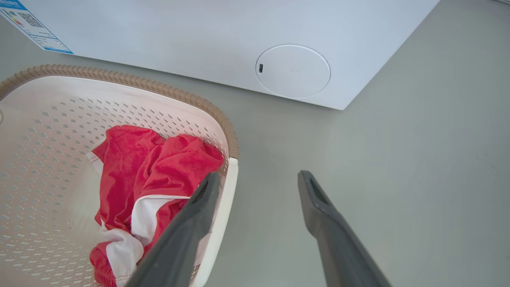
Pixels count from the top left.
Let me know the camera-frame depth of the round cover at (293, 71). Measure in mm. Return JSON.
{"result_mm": 283}

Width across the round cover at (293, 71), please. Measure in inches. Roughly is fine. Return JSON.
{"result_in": 4}

